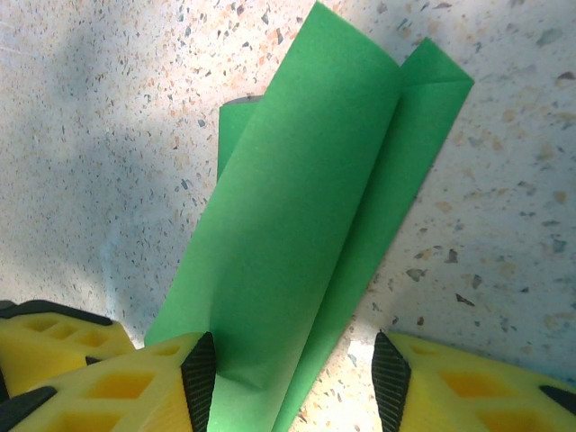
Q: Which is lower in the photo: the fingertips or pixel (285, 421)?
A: Pixel (285, 421).
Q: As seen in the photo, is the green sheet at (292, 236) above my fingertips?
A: Yes.
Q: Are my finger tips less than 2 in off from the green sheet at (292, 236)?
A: Yes.
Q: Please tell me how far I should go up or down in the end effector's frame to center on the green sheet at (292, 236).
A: Up: 1.2 in.
